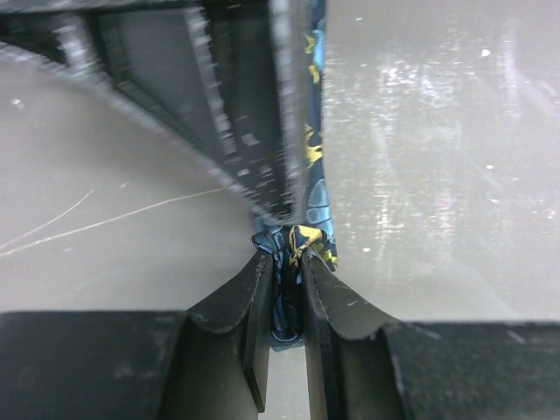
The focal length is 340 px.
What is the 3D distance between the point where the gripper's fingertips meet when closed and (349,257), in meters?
0.042

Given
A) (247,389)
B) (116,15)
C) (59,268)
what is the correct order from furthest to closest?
(59,268) > (116,15) > (247,389)

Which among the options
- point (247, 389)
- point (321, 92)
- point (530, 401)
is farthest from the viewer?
point (321, 92)

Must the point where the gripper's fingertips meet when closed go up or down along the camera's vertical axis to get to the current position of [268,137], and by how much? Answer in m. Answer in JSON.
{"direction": "up", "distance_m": 0.044}

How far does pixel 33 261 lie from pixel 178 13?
6.37 inches

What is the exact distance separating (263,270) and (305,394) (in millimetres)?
107

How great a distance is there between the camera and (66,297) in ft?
0.611

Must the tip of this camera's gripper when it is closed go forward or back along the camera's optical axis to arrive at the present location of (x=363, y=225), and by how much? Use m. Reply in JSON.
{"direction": "forward", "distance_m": 0.024}

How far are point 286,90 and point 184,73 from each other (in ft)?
0.108

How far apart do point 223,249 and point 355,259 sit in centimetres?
6.9

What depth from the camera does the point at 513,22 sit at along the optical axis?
16.2 cm

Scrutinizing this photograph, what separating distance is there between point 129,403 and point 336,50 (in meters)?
0.173

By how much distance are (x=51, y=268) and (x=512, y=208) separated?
244mm

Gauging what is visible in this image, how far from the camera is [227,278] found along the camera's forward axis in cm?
18.0

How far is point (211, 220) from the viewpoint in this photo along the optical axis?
0.584ft

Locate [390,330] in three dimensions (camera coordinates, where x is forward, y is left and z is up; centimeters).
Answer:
(3.3, -1.0, -1.2)

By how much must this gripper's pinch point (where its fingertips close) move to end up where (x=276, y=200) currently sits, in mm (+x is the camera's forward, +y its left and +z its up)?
(-22, 4, 23)

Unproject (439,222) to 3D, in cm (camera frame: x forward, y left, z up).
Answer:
(17.1, -7.8, -0.6)

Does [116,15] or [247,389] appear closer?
[247,389]

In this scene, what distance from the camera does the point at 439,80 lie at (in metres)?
0.166

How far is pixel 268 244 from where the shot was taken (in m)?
0.141

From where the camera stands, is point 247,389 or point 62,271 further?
point 62,271

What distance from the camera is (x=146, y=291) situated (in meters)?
0.183

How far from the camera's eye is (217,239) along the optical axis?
0.179 m

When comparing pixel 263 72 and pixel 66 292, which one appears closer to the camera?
pixel 263 72

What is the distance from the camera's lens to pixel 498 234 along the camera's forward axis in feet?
0.558

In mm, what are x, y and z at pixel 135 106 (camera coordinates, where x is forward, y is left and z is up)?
(108, 48, 33)
